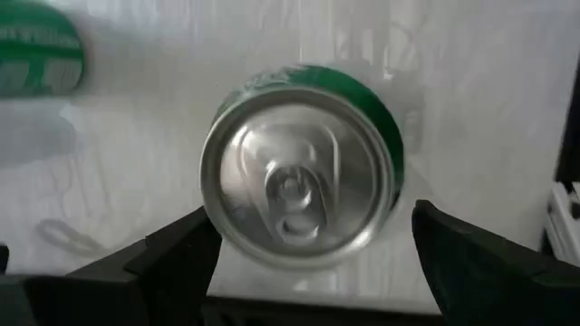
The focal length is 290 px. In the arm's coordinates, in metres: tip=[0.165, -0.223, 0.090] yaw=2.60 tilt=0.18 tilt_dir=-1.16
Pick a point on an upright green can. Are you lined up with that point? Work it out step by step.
Upright green can: pixel (299, 167)
Spot straight below the gripper: (319, 217)
Offset right in the picture ≈ -0.004 m
Offset up in the picture ≈ 0.024 m
Picture right, in the arm's axes = (cos(yaw), sin(yaw)) = (cos(2.60), sin(2.60)) = (-0.857, 0.516)
Picture up, in the arm's axes = (-sin(yaw), cos(yaw)) = (-0.516, -0.857)
Move = offset right × picture right + offset up × picture up = -0.004 × (-0.857, 0.516) + 0.024 × (-0.516, -0.857) = (-0.009, -0.023) m
New position = tip + move = (0.165, -0.223) + (-0.009, -0.023) = (0.156, -0.246) m
Length of the move = √((-0.009)² + (-0.023)²) = 0.025 m
Lined up (within 0.02 m)? 0.025 ≥ 0.02, so no
